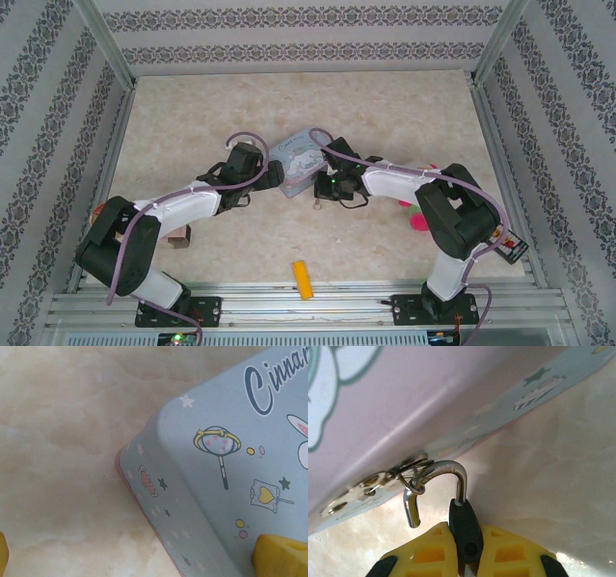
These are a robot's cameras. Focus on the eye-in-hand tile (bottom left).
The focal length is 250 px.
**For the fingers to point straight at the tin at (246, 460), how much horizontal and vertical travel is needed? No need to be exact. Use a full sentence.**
In the wrist camera view, aligning the jaws with the tin at (246, 460) takes a move of 0.05 meters right and 0.03 meters up.

